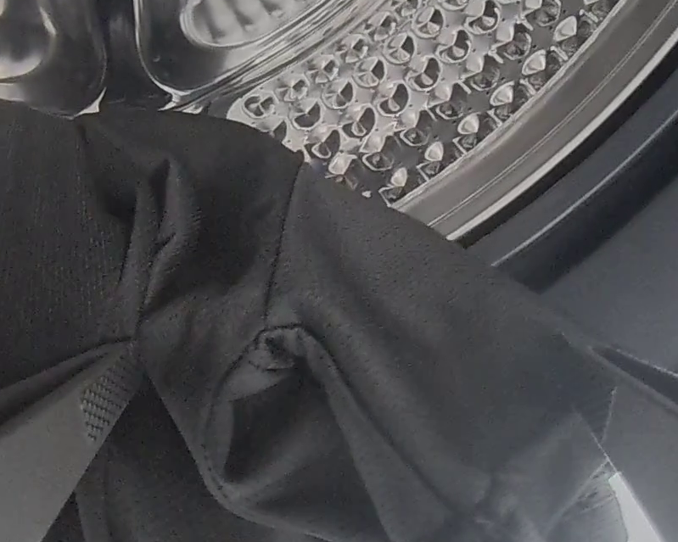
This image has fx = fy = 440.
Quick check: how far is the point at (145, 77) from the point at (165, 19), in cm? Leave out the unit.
4.6
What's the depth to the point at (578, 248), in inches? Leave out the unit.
4.9
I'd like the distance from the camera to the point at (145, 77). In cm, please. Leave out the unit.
26.3
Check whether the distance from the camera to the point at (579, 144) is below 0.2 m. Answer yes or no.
Yes
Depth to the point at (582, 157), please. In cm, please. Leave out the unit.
12.3
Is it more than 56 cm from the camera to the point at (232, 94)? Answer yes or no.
No
